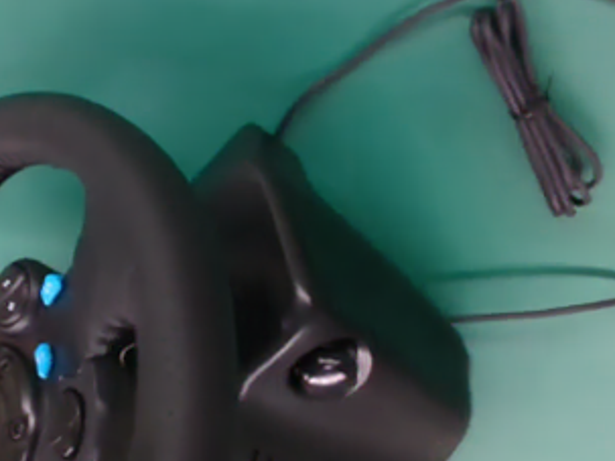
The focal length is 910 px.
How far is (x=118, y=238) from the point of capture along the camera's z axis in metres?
0.322

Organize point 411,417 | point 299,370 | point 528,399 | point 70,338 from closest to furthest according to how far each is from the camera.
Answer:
point 70,338
point 299,370
point 411,417
point 528,399

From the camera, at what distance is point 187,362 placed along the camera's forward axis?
0.289 m

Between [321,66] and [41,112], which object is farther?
[321,66]

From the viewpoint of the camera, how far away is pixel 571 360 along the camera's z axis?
1.620ft

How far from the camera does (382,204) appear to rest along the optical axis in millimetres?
476

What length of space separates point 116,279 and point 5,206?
217 mm

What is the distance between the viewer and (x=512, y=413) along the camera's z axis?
51.0 cm

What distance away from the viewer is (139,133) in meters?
0.345

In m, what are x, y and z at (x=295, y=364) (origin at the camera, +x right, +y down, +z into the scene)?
(-0.005, 0.055, 0.377)

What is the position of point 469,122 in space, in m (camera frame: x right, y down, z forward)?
(0.077, -0.052, 0.455)

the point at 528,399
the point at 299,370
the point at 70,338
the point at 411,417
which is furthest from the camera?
the point at 528,399

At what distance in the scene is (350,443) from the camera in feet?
1.335

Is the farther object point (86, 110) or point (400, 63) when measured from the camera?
point (400, 63)

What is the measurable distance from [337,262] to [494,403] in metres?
0.161

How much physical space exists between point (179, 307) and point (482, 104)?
8.46 inches

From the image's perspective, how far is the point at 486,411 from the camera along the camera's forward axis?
512 millimetres

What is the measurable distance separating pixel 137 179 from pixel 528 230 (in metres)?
0.225

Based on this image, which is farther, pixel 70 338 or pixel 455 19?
pixel 455 19

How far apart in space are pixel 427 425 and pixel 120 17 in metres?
0.248

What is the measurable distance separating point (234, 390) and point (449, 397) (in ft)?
0.543

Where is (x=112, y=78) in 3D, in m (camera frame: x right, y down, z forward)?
(-0.100, -0.079, 0.468)

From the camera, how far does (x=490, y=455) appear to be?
1.712 feet
